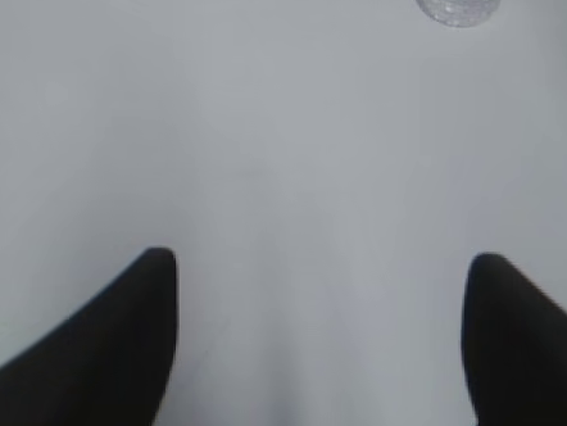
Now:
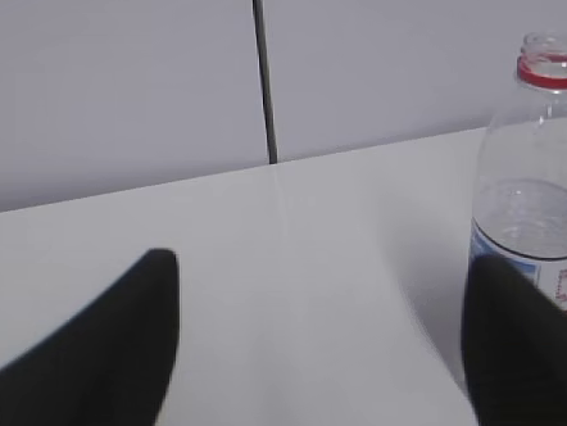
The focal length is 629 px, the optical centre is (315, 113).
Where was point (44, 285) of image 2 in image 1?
out of view
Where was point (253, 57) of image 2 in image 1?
out of view
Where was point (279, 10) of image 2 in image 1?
out of view
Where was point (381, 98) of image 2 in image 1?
out of view
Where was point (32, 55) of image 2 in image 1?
out of view
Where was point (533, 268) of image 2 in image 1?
out of view
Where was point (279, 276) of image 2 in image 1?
out of view
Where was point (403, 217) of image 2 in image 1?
out of view
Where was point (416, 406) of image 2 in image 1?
[384, 11]
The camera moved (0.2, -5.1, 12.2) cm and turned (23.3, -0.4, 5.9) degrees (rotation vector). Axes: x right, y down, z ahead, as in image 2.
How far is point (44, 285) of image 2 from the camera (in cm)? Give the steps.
Match in image 1: out of view, so can't triangulate
Estimated depth ≈ 47.0 cm
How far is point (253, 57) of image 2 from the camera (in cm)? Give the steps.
Match in image 1: out of view, so can't triangulate
Estimated depth ≈ 56.7 cm
